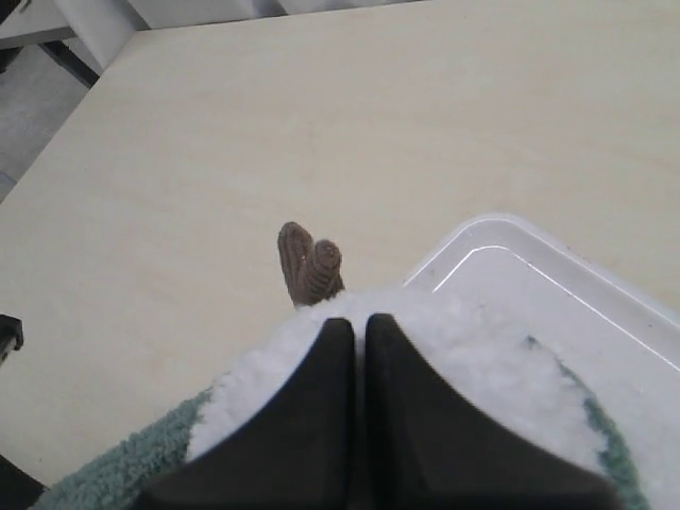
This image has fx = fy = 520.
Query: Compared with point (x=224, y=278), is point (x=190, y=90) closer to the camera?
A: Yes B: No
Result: B
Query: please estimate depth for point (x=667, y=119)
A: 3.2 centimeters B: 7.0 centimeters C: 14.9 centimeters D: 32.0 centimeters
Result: D
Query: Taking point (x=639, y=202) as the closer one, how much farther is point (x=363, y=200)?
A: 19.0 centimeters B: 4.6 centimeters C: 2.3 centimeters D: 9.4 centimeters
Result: D
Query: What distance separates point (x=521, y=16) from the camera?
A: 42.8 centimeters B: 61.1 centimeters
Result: A
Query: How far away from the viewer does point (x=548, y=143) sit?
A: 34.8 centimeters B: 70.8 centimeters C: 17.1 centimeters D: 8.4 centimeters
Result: A
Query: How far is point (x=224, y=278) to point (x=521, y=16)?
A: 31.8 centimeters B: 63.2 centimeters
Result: A
